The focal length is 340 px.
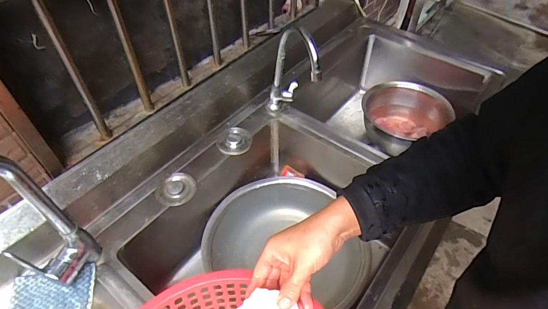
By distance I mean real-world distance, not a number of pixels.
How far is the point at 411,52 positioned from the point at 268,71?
1.910ft

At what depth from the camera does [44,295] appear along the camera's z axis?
0.570 metres

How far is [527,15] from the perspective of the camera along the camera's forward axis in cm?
215.6

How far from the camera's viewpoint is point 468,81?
1.083 meters

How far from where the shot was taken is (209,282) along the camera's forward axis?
19.35 inches

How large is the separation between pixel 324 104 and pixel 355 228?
75.3 cm

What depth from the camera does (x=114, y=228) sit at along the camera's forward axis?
2.242 feet

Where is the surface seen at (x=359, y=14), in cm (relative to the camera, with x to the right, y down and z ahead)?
(29.3, -48.1, 116.8)

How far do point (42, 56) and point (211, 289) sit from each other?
46.6 cm

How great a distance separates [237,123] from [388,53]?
639mm

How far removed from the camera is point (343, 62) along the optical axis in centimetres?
112.4

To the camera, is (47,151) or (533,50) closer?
(47,151)

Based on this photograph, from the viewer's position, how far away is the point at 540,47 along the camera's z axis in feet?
7.173

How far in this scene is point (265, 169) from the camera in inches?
40.55

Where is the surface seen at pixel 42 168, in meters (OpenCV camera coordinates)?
(-0.404, 0.025, 0.594)

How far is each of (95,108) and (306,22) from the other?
624 millimetres

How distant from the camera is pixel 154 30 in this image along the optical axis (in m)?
0.728

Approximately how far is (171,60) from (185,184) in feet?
0.954

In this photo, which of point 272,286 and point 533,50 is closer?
point 272,286

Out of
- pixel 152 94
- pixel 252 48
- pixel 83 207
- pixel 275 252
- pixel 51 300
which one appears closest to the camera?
pixel 275 252

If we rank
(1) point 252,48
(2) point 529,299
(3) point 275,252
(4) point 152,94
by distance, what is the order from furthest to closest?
(1) point 252,48
(4) point 152,94
(3) point 275,252
(2) point 529,299

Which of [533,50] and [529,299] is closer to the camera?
[529,299]

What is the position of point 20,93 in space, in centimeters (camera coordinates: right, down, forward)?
(-44.4, -10.7, 59.6)
